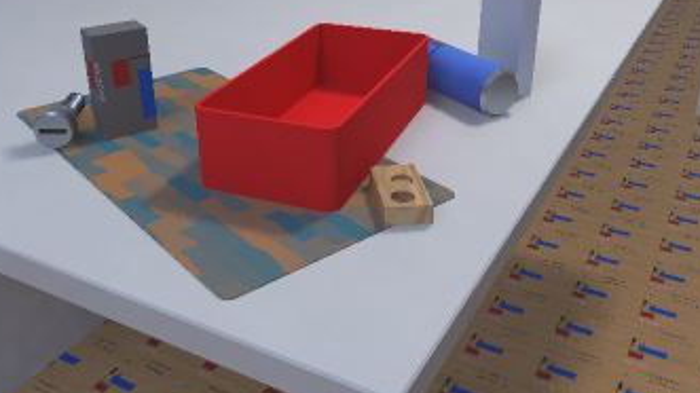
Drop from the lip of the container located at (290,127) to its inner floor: 6.9 cm
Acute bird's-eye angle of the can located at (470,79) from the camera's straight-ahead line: 33 deg
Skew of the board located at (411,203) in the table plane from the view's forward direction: 8 deg
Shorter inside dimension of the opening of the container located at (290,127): 12.2 cm
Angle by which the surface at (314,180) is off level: 90 deg
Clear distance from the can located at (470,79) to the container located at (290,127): 1.0 cm
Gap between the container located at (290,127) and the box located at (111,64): 10.0 cm
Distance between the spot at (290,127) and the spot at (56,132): 26.1 cm
